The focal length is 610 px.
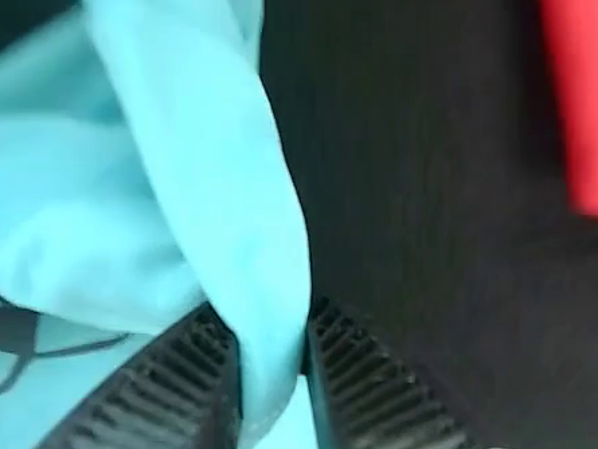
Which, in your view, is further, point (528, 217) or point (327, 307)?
point (528, 217)

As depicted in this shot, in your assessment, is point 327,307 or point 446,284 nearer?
point 327,307

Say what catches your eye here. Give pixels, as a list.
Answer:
- turquoise shirt [188, 151]

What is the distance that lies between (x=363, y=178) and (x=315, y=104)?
0.029 m

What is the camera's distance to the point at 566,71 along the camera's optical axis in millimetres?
181

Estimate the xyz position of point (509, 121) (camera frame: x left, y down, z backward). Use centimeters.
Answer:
(-6.7, -3.3, -19.3)

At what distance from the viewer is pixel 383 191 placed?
0.204 meters

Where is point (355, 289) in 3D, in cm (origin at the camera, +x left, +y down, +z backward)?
(-2.0, 2.3, -21.2)

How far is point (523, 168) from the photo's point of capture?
196 millimetres

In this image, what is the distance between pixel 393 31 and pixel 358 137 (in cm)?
3.6

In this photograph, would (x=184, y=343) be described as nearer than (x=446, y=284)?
Yes

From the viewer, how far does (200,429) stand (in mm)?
91

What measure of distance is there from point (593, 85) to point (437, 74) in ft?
0.149

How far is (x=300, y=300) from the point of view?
4.92 inches

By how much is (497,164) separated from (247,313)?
11.1cm

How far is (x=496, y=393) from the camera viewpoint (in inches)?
8.38

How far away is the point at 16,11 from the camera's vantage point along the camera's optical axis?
21.1 cm

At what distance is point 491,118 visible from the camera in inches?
7.63
